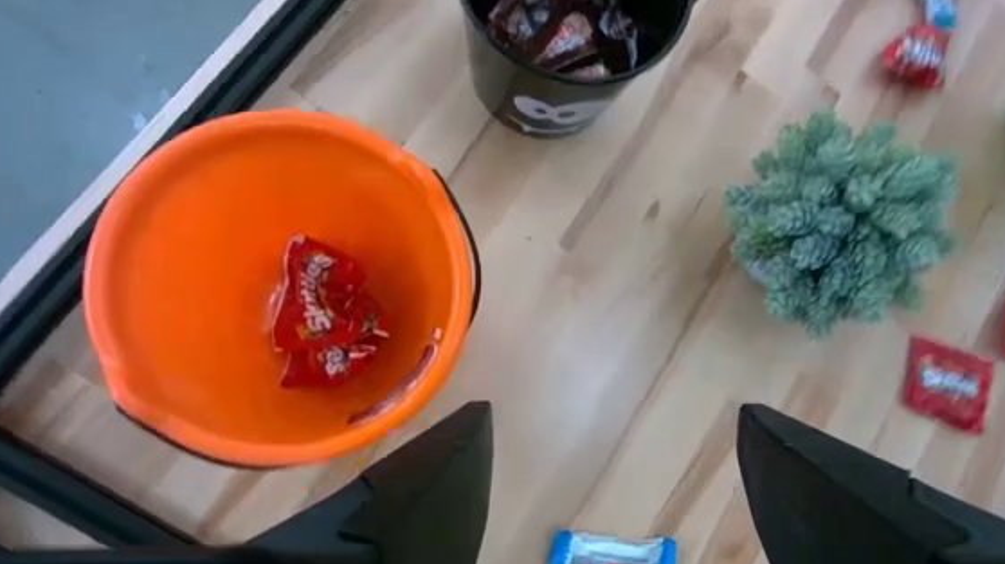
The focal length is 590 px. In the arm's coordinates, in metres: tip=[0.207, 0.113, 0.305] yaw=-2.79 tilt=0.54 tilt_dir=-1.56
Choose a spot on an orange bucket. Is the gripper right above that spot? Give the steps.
Orange bucket: pixel (269, 175)
Spot straight below the gripper: (494, 421)
Gap right in the image ≈ -0.129 m
Gap up in the image ≈ 0.128 m
Image right, in the arm's axes = (cos(yaw), sin(yaw)) = (cos(-2.79), sin(-2.79)) = (-0.939, -0.344)
Image up, in the arm's axes = (-sin(yaw), cos(yaw)) = (0.344, -0.939)
Move = gap right × image right + gap up × image up = -0.129 × (-0.939, -0.344) + 0.128 × (0.344, -0.939) = (0.165, -0.076) m
Target = tip + move = (0.207, 0.113) + (0.165, -0.076) = (0.372, 0.037) m
Distance to move = √(0.165² + (-0.076)²) = 0.182 m
Lined up (within 0.02 m)? 0.182 ≥ 0.02, so no
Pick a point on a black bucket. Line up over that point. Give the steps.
Black bucket: pixel (546, 103)
Spot straight below the gripper: (494, 421)
Gap right in the image ≈ 0.023 m
Gap up in the image ≈ 0.200 m
Image right, in the arm's axes = (cos(yaw), sin(yaw)) = (cos(-2.79), sin(-2.79)) = (-0.939, -0.344)
Image up, in the arm's axes = (-sin(yaw), cos(yaw)) = (0.344, -0.939)
Move = gap right × image right + gap up × image up = 0.023 × (-0.939, -0.344) + 0.200 × (0.344, -0.939) = (0.047, -0.196) m
Target = tip + move = (0.207, 0.113) + (0.047, -0.196) = (0.254, -0.083) m
Distance to move = √(0.047² + (-0.196)²) = 0.202 m
Lined up to begin with (within 0.02 m)? 0.202 ≥ 0.02, so no
